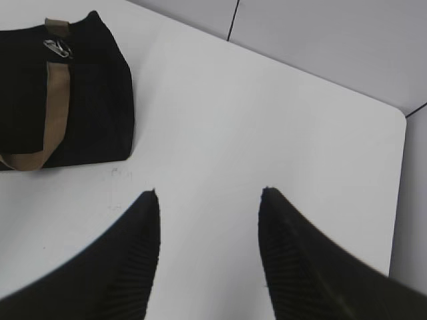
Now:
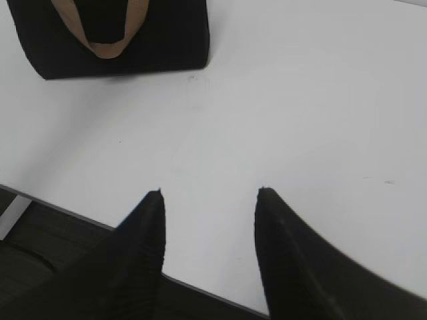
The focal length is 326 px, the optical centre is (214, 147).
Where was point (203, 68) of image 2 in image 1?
[126, 158]
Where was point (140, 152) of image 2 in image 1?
[63, 258]
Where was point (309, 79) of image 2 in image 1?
[221, 175]
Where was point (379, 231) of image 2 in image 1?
out of view
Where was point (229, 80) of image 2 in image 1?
[149, 174]
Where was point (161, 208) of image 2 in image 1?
on the gripper
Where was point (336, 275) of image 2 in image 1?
on the gripper
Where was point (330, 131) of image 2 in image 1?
[229, 233]
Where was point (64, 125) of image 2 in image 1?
out of view
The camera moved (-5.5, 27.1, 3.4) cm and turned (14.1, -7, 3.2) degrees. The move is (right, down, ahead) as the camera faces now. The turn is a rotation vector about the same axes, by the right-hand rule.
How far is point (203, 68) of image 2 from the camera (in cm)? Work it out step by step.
Same point in image 1: (126, 158)
Lens distortion: small
With the camera's turn undone = (126, 158) rotated by (-14.1, 7, -3.2) degrees = (168, 243)
Disparity in y = 243 - 68 = 175 px
Pixels from centre = 243 - 147 = 96 px
Depth = (focal length * move down - pixels from centre * move ahead) / disparity = (326 * 27.1 - 96 * 3.4) / 175 = (8834.6 - 326.4) / 175 = 8508.2 / 175 = 48.6 cm
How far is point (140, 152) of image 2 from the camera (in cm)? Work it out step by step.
Same point in image 1: (63, 258)
Lens distortion: small
With the camera's turn undone = (63, 258) rotated by (-14.1, 7, -3.2) degrees = (103, 358)
Disparity in y = 358 - 152 = 206 px
Pixels from centre = 358 - 147 = 211 px
Depth = (focal length * move down - pixels from centre * move ahead) / disparity = (326 * 27.1 - 211 * 3.4) / 206 = (8834.6 - 717.4) / 206 = 8117.2 / 206 = 39.4 cm
